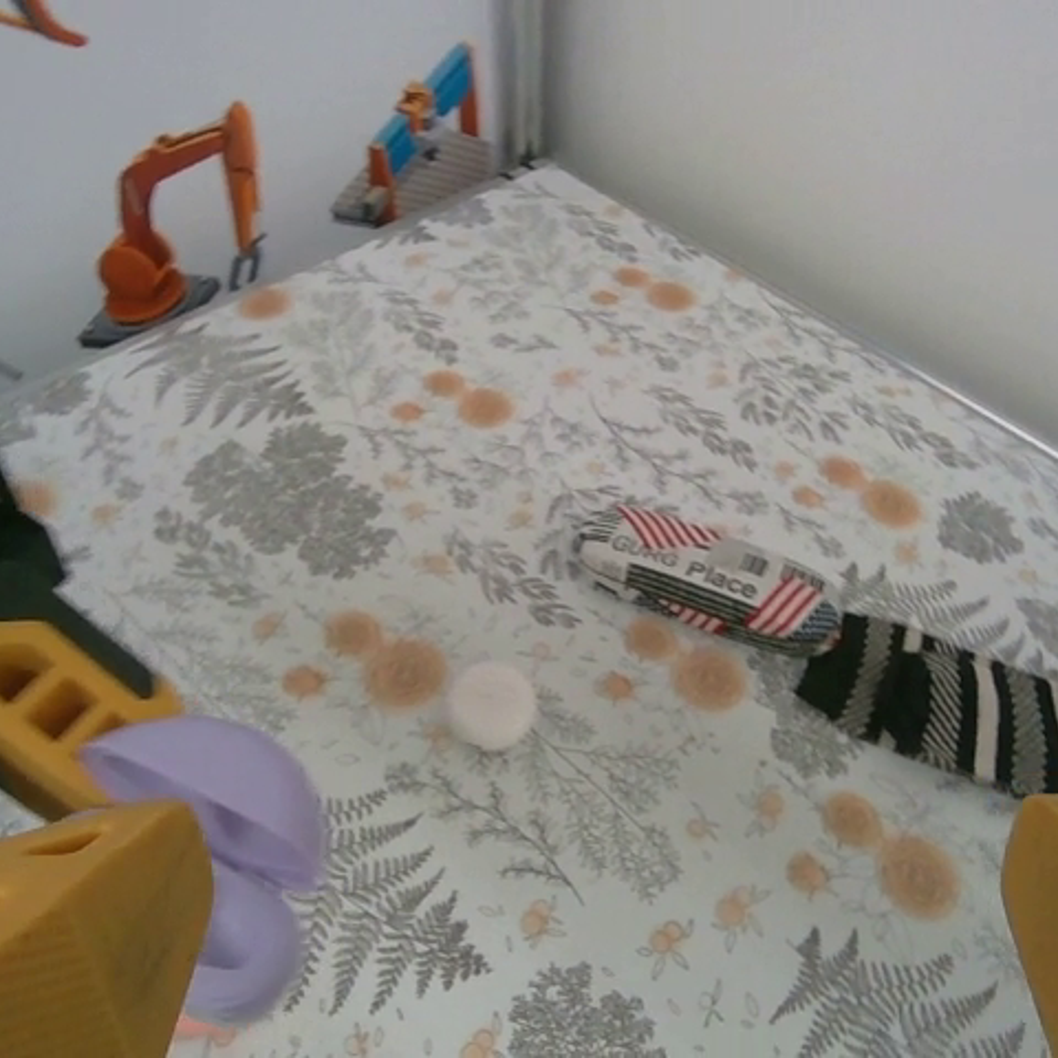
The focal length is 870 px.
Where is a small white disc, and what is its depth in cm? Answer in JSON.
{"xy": [490, 704], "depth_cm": 46.2}
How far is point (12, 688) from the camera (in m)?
0.16
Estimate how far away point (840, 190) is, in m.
0.71
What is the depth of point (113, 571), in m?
0.53
